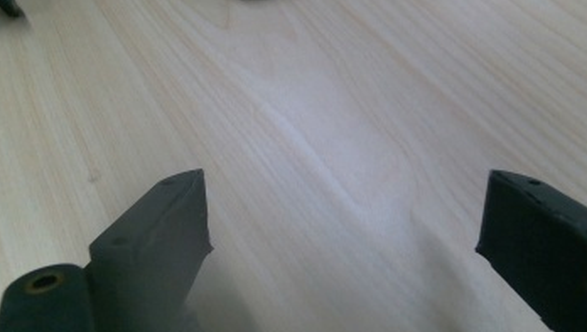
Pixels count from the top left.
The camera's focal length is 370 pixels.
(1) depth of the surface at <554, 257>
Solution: about 0.070 m
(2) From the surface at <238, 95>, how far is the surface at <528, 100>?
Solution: about 0.124 m
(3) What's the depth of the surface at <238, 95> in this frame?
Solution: about 0.168 m
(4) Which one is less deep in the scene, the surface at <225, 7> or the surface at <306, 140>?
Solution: the surface at <306, 140>
